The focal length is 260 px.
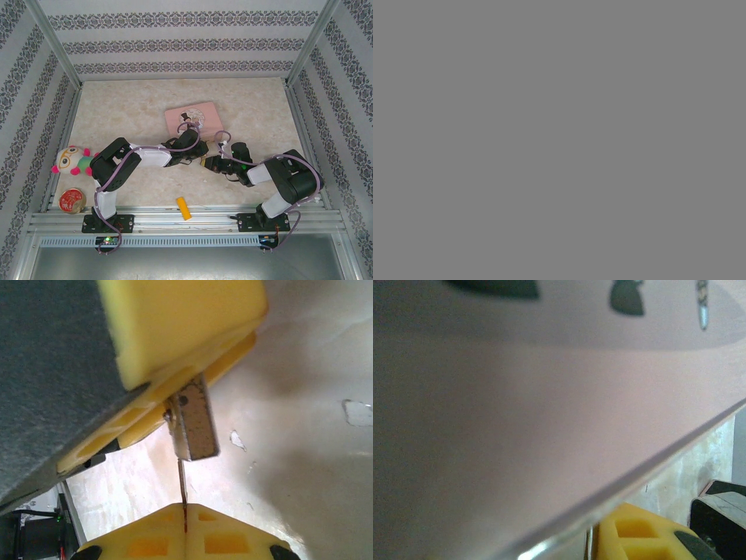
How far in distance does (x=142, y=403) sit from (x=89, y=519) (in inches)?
13.02

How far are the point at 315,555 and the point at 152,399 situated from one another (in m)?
0.074

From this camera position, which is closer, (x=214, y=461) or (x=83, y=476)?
(x=214, y=461)

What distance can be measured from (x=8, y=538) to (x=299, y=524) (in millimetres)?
440

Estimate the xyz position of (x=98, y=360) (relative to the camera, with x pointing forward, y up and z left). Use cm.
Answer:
(4.4, 1.0, 1.5)

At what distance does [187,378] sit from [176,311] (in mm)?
18

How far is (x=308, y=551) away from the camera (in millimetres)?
87

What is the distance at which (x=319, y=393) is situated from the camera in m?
0.087

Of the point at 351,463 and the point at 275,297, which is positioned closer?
the point at 351,463

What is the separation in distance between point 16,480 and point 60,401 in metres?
0.017

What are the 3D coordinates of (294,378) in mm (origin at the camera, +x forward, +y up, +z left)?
(95, 15, -39)

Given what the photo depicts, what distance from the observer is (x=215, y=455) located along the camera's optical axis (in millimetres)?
67

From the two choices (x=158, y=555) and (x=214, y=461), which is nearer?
(x=158, y=555)

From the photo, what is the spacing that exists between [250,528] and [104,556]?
39 mm

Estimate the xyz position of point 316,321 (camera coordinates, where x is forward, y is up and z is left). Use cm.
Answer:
(8.9, 3.4, -4.4)

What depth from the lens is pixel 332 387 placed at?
0.274ft

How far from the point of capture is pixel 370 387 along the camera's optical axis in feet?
0.244

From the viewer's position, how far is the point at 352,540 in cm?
7.6

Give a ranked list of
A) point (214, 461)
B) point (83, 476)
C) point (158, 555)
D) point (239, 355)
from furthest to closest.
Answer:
1. point (83, 476)
2. point (214, 461)
3. point (239, 355)
4. point (158, 555)

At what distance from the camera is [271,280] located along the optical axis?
0.107 meters

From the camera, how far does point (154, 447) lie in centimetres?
18.9

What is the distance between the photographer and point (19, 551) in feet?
1.272

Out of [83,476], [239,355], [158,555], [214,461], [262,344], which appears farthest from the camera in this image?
[83,476]
